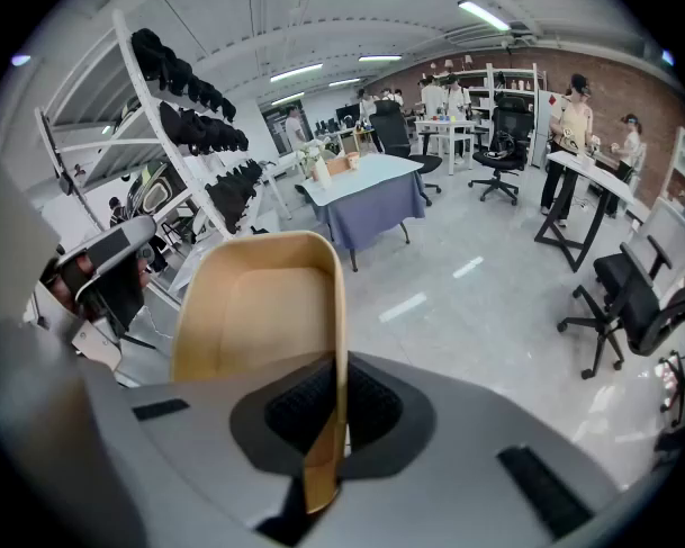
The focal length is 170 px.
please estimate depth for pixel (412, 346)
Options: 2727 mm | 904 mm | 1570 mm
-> 904 mm
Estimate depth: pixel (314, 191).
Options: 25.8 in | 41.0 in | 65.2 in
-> 41.0 in
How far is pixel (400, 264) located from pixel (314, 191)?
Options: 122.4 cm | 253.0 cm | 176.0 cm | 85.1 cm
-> 85.1 cm
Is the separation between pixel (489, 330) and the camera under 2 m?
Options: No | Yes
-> Yes
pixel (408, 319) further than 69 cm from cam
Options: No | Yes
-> Yes
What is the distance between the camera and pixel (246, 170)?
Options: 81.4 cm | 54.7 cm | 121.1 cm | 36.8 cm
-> 121.1 cm
